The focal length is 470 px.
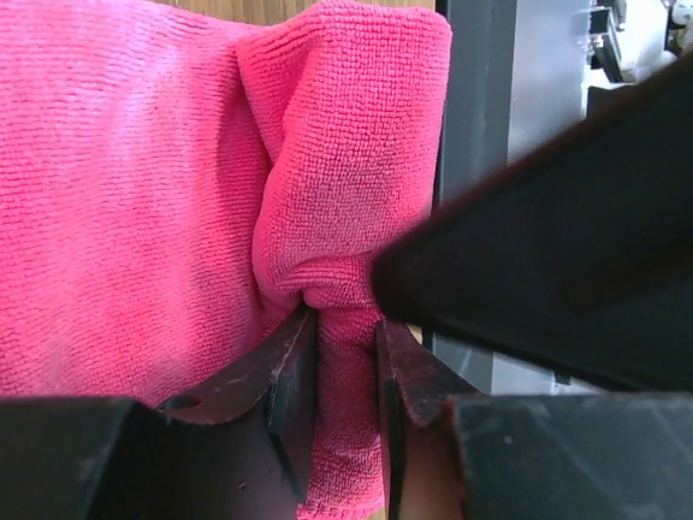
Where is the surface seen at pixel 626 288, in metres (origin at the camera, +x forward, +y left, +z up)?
(0.067, -0.041, -0.004)

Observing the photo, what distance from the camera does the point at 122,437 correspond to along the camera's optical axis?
0.038m

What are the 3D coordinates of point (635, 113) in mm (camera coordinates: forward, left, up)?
(61, -39, 20)

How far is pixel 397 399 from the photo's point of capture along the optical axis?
81mm

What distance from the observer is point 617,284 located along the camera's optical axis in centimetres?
6.8

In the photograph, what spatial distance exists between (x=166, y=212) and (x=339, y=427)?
7.4 centimetres

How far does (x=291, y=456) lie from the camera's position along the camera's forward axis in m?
0.101

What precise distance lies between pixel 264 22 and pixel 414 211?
74 millimetres

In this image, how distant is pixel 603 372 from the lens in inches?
2.84

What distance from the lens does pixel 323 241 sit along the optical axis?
121 millimetres

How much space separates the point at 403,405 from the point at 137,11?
10.1 cm

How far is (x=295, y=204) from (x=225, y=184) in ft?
0.079

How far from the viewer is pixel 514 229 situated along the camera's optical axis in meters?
0.073

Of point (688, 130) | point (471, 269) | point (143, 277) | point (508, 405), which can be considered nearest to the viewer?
point (508, 405)

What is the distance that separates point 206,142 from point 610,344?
10.3 cm

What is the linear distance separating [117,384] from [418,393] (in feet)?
0.226

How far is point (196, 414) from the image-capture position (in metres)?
0.067

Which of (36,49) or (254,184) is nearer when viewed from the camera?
(36,49)

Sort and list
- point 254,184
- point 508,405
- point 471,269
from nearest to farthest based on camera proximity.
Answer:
point 508,405, point 471,269, point 254,184

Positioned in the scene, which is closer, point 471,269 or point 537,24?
point 471,269

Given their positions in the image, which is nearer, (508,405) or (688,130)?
(508,405)

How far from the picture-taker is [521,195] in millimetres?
72

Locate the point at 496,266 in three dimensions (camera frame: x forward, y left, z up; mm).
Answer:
(76, -25, -1)
